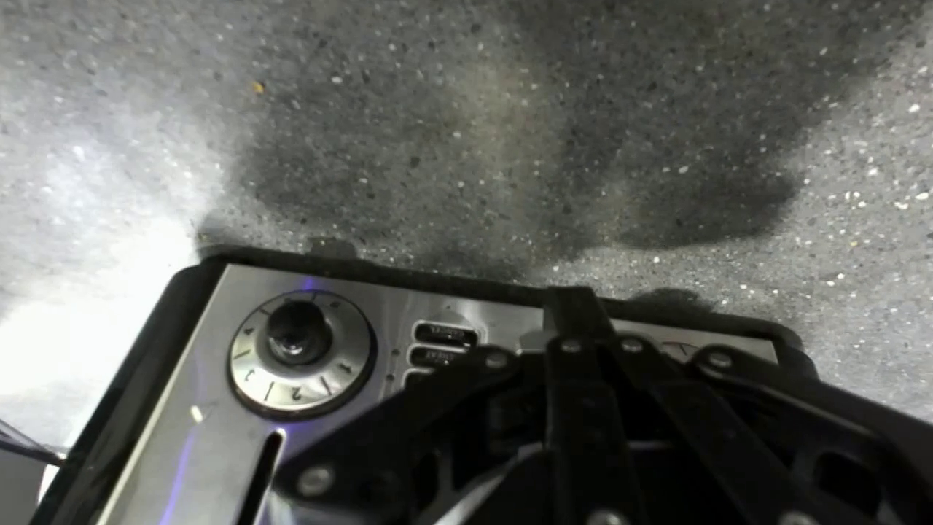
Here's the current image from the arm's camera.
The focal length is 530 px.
Prompt: In this picture, how far from the camera is the black knob? Answer in a sentence.
Response: Measured from the camera, the black knob is 17.4 cm away.

Prompt: How wide is the black knob, so I know how far to open the claw? Answer in a sentence.
Response: The width across the black knob works out to 2.1 cm.

Prompt: Find the depth of the buttons. Answer in a sentence.
Response: The distance between the lens and the buttons is 20.7 cm.

